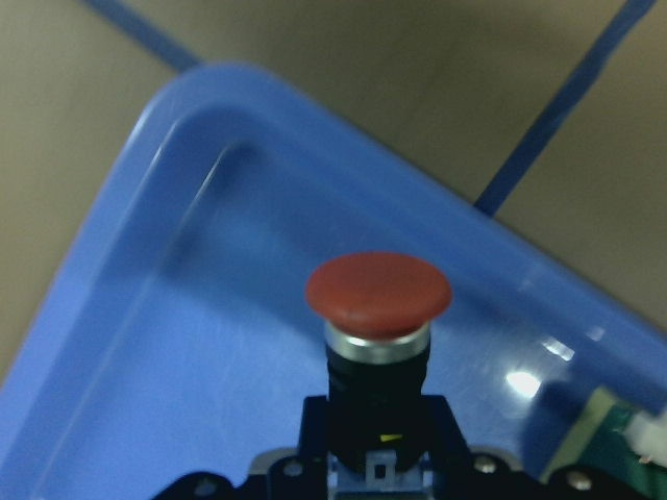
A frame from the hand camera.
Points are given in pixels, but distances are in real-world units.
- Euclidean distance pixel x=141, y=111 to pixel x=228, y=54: 4.5 cm.
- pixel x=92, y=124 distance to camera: 20.7 cm.
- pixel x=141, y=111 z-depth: 20.6 cm.
